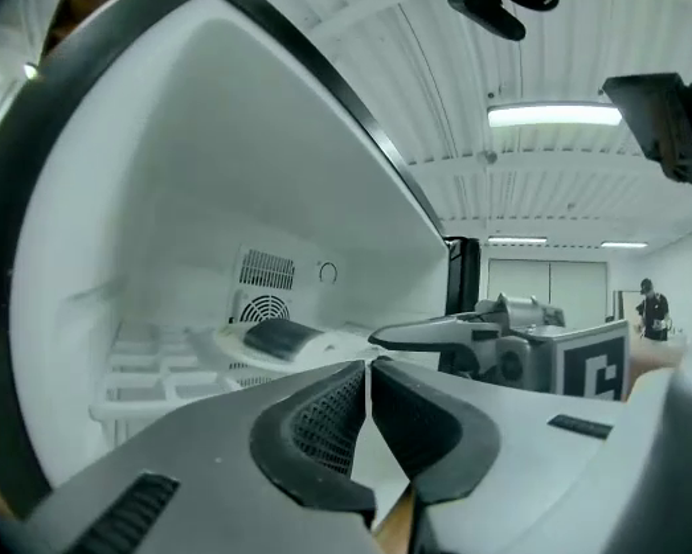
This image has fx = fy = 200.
How much farther the surface at [417, 315] is than the surface at [352, 435] from the camera: 23 cm.
The nearer to the camera, of the surface at [443, 172] and the surface at [373, 249], is the surface at [373, 249].
Of the two, the surface at [433, 124] and the surface at [457, 164], the one nearest the camera is the surface at [433, 124].
Looking through the camera, the surface at [447, 87] is about 145 cm away.
